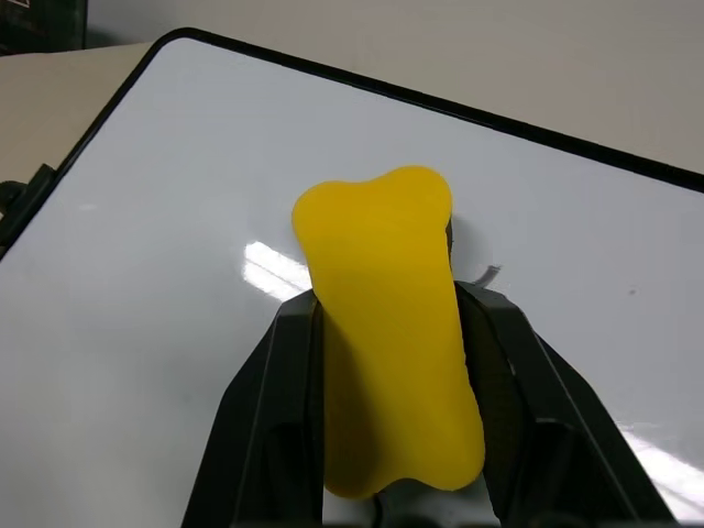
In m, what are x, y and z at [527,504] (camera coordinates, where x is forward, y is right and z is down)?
(0.068, 0.029, 0.038)

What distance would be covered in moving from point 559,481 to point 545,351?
0.019 meters

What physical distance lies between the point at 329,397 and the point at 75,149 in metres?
0.131

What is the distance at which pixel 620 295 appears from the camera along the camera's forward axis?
10.2 centimetres

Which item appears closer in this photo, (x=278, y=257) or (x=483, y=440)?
(x=483, y=440)

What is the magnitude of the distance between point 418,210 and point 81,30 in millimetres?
544

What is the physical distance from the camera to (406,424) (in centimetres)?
8.2

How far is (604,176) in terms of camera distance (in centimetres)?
11.1

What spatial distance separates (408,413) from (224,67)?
12.5cm

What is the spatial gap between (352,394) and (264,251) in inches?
2.10

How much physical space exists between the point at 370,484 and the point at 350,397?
0.68 inches

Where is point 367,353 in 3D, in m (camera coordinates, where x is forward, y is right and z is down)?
(0.085, 0.004, 0.018)

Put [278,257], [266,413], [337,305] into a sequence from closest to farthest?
[266,413], [337,305], [278,257]

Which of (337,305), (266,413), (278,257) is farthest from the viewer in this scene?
(278,257)

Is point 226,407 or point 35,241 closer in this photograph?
point 226,407

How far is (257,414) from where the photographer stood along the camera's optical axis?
6.2cm

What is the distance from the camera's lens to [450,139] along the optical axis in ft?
0.393

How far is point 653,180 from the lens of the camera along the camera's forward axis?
0.109m

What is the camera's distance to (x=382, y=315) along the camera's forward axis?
86mm

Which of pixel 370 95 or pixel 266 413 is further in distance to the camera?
pixel 370 95

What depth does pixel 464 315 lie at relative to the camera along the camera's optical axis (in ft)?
0.296

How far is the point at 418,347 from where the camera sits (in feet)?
0.276

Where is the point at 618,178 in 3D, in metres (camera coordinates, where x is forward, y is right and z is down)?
(0.110, 0.070, -0.022)
